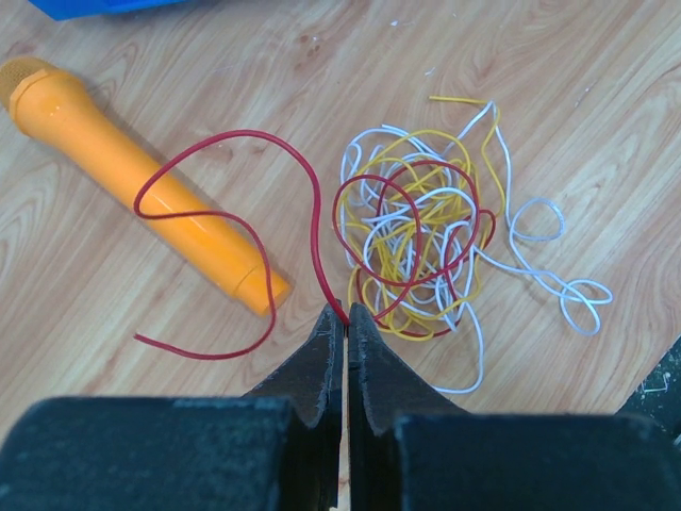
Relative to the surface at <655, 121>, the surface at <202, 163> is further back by 2.2 inches.
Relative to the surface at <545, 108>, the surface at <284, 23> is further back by 1.6 inches.
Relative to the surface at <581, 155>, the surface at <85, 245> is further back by 2.5 inches.
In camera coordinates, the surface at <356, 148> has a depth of 11.1 inches.
